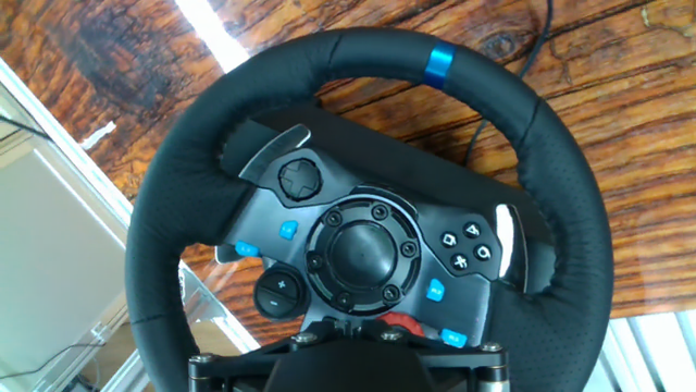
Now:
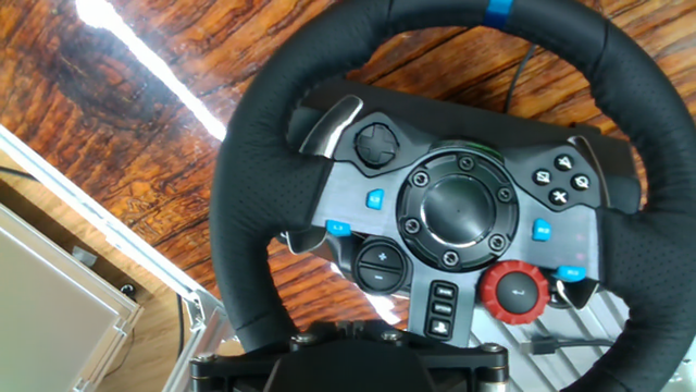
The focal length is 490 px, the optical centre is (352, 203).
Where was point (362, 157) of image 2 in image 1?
[284, 188]
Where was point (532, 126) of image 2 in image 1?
[481, 183]
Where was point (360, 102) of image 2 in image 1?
[308, 133]
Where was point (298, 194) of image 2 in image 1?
[214, 212]
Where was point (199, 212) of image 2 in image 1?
hidden
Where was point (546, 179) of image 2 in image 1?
[451, 242]
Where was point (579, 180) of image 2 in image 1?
[480, 250]
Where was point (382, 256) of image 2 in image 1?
[281, 284]
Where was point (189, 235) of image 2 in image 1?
hidden
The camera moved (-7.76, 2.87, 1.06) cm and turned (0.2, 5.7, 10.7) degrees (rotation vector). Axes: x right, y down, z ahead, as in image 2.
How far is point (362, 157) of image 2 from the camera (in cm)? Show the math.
Match in image 1: (284, 188)
Lens distortion: small
Without the rotation = (284, 188) rotated by (-0.2, -5.7, -10.7) degrees = (232, 207)
Disparity in x = 232 − 362 = -130 px
Pixels from centre = 232 − 352 = -120 px
Depth = (focal length × move right − pixels from centre × move ahead) ÷ disparity = (490 × (-7.76) − (-120) × 1.06) ÷ (-130) = (-3802.4 − (-127.2)) ÷ (-130) = -3675.2 ÷ (-130) = 28.3 cm
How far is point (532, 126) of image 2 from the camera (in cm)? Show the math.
Match in image 1: (481, 183)
Lens distortion: small
Without the rotation = (481, 183) rotated by (-0.2, -5.7, -10.7) degrees = (425, 166)
Disparity in x = 425 − 532 = -107 px
Pixels from centre = 425 − 352 = 73 px
Depth = (focal length × move right − pixels from centre × move ahead) ÷ disparity = (490 × (-7.76) − 73 × 1.06) ÷ (-107) = (-3802.4 − 77.38) ÷ (-107) = -3879.78 ÷ (-107) = 36.3 cm
